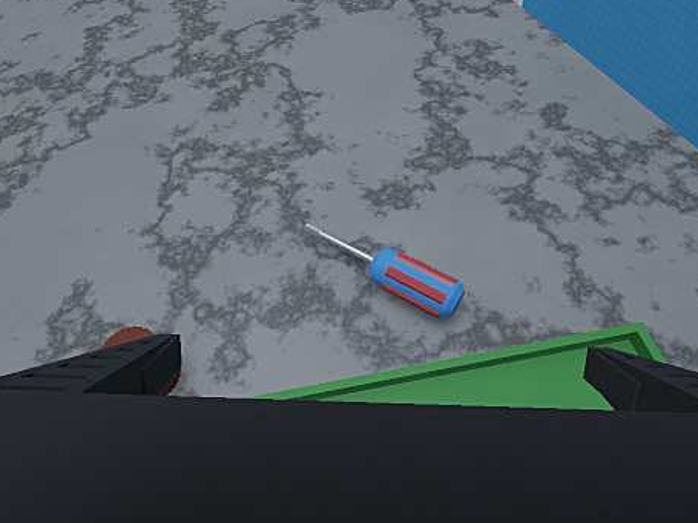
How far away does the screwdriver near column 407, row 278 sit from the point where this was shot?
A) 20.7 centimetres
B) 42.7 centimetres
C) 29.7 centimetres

A

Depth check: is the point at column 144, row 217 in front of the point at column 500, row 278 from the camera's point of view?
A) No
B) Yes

A

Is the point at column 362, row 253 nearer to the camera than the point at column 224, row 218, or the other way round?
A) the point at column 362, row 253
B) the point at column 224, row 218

A

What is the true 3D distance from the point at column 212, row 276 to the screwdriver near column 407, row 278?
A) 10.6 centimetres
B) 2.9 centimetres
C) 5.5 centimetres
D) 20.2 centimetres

A

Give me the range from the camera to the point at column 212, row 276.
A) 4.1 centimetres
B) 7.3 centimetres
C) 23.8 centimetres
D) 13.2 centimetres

C

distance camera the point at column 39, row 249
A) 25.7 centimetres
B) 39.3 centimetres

A

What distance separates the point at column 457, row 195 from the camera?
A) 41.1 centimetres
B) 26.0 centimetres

B

